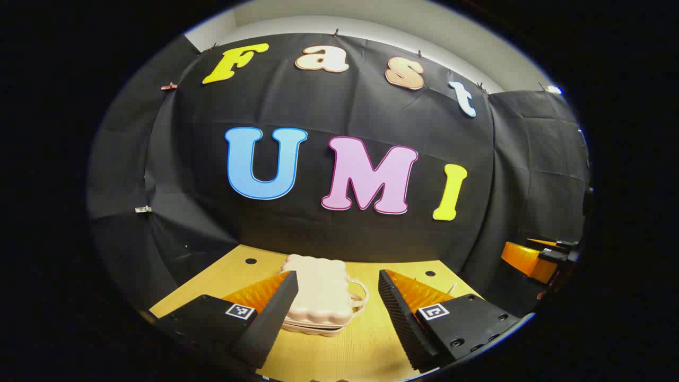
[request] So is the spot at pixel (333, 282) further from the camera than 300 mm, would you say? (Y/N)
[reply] Y
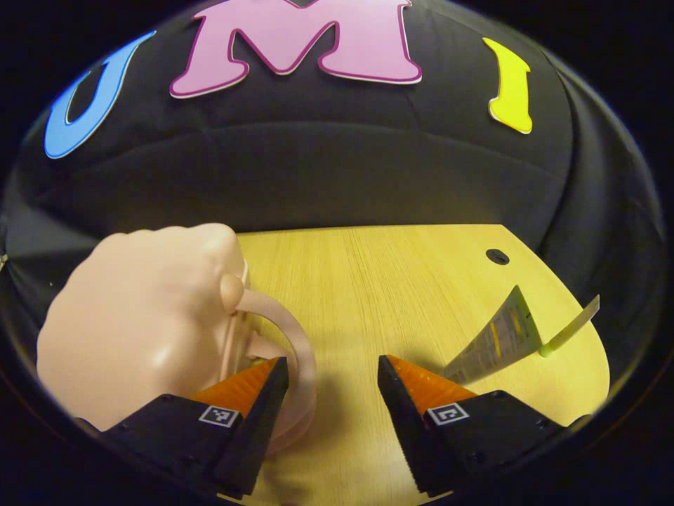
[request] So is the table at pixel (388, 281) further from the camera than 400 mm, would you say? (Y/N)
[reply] N
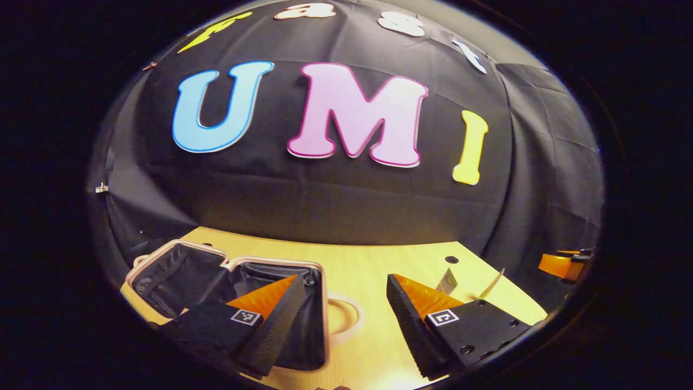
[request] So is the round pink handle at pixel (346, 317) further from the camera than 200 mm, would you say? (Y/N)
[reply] Y
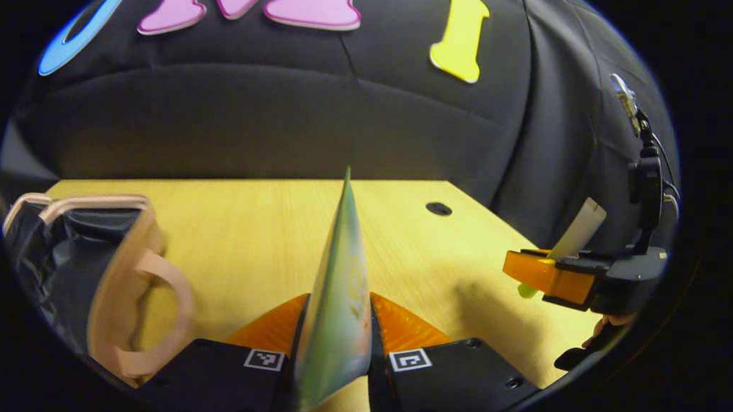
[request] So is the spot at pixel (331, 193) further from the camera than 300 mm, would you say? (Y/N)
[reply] Y
